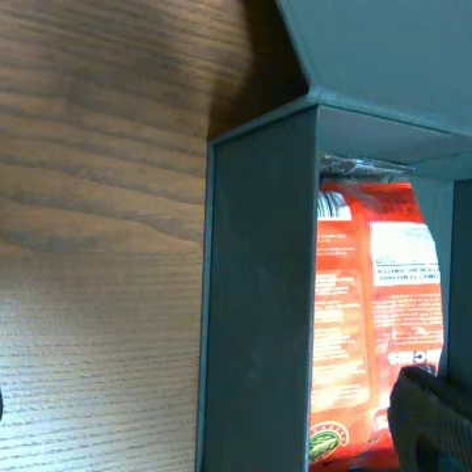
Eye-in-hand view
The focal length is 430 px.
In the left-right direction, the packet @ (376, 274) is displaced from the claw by four inches to the right.
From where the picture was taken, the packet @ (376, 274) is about eight inches away.
